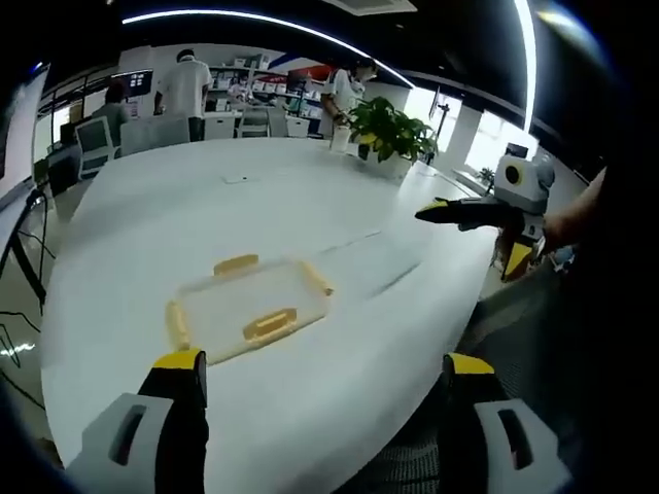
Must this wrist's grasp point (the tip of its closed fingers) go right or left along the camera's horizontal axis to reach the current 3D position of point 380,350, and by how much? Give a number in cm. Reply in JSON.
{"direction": "right", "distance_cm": 6.6}

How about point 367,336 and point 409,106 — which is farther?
point 409,106

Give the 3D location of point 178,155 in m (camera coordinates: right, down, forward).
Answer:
(-0.562, -0.373, 0.624)

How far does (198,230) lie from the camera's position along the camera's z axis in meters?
0.329

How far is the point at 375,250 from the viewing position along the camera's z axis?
40.0 cm

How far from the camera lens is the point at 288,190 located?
52.3 centimetres

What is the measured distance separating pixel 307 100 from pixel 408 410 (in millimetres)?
5483

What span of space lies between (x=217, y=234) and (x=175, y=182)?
289 millimetres

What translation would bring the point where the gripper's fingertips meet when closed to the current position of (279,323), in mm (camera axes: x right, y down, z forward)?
(-45, 19, 85)

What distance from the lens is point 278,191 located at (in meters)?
0.505

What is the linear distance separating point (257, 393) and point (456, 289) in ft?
1.247

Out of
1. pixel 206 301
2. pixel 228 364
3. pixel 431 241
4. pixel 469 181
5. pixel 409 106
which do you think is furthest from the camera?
pixel 409 106

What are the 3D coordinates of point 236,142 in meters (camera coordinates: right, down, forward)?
(-0.427, -0.527, 0.868)

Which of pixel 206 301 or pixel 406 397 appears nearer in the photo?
pixel 406 397

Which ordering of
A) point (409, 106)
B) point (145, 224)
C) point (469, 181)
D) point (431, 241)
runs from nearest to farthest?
point (145, 224), point (431, 241), point (469, 181), point (409, 106)

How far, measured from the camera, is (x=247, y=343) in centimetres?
20.6

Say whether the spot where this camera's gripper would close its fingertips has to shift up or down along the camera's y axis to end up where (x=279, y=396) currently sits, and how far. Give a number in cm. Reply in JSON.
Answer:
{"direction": "down", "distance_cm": 8.4}

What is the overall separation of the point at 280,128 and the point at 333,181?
212.1 cm

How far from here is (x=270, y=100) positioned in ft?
13.839

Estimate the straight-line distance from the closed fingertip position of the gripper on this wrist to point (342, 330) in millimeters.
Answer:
133

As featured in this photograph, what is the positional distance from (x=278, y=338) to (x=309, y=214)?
28.7cm

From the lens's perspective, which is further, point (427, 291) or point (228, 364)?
point (427, 291)

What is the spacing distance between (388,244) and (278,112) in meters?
2.591

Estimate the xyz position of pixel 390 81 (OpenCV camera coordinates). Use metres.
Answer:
(1.923, -5.195, 4.825)

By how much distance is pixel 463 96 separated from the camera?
3.702m

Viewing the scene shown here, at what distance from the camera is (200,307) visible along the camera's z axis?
0.726 feet

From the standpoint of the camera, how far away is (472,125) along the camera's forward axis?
388.0 centimetres
